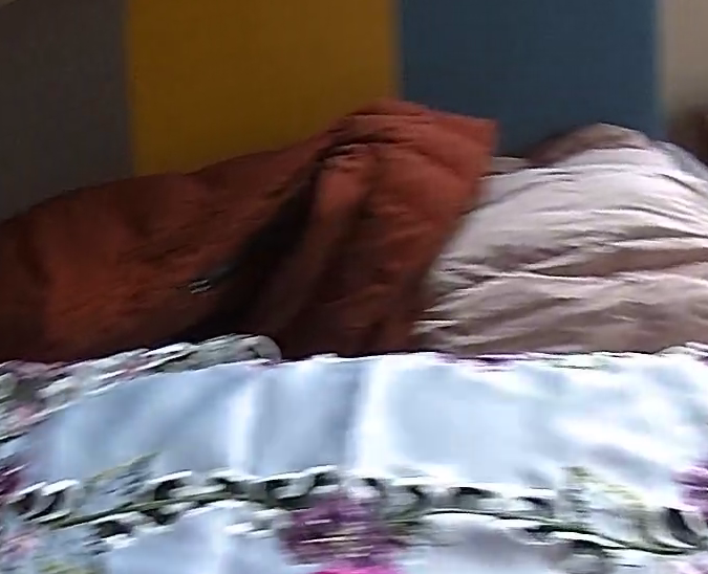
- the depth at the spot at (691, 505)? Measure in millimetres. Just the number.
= 282
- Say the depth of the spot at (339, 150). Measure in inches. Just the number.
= 26.4
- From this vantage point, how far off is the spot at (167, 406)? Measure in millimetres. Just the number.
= 392
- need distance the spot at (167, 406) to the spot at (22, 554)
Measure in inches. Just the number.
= 5.3
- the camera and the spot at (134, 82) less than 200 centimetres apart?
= Yes
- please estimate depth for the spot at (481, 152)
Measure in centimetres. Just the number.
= 69.4
